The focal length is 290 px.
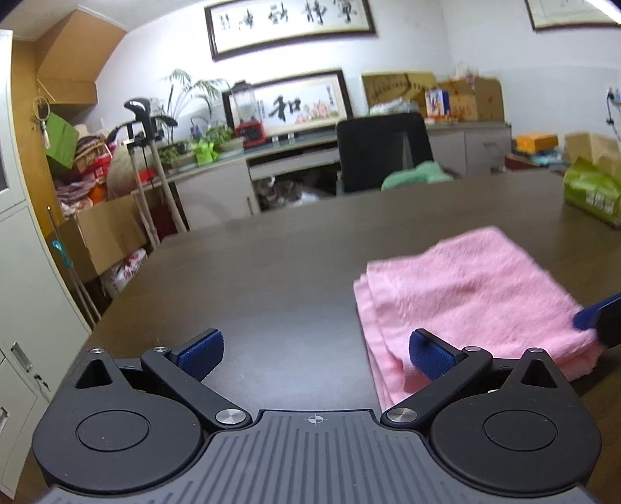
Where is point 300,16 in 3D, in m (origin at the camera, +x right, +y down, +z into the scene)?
(-0.121, -1.723, 1.473)

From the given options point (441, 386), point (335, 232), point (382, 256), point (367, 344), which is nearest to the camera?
point (441, 386)

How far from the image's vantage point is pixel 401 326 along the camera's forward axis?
0.19 meters

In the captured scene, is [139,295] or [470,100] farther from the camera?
[470,100]

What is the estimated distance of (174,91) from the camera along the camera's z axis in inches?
56.67

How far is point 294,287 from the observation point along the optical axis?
299 mm

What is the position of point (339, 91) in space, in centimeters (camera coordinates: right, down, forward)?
(14.3, -118.7, 174.9)

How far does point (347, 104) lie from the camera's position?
70.29 inches

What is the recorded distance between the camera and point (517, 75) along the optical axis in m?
1.15

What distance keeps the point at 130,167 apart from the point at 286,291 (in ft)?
5.52

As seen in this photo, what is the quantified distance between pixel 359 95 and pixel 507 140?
3.483 ft

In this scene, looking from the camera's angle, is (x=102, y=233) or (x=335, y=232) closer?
(x=335, y=232)

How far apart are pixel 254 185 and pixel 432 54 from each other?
1.71 m

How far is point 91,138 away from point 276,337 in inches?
85.68

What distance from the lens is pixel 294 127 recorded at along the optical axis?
1808 millimetres

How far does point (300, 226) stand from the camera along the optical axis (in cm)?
45.5

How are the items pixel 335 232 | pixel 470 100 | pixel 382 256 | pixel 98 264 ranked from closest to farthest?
pixel 382 256 < pixel 335 232 < pixel 98 264 < pixel 470 100

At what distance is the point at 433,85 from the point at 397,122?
3.258ft

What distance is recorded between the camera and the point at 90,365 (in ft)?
0.23

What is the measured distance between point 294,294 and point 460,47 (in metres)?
2.35

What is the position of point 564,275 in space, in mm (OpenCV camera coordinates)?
(253, 13, 217)

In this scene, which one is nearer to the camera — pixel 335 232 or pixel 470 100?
pixel 335 232

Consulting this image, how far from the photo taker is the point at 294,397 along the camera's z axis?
0.584ft
